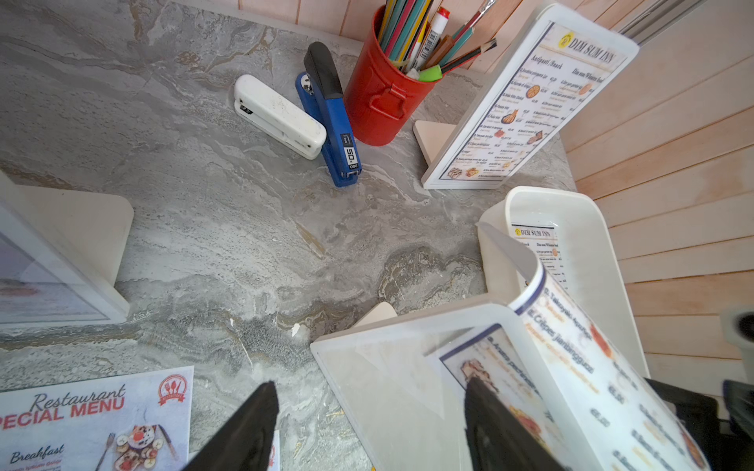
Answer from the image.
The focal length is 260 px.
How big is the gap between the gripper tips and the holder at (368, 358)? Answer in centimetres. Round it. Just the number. 12
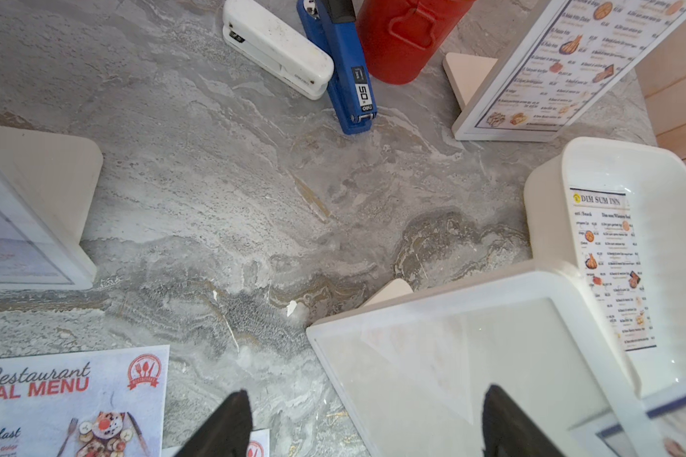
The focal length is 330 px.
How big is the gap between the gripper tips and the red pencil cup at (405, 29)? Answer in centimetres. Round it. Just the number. 29
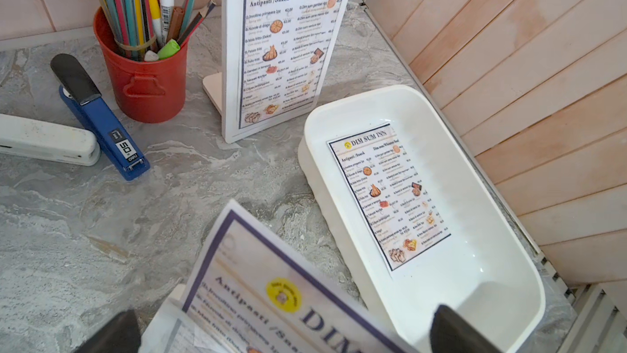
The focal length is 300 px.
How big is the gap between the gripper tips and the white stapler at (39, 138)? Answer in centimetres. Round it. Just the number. 34
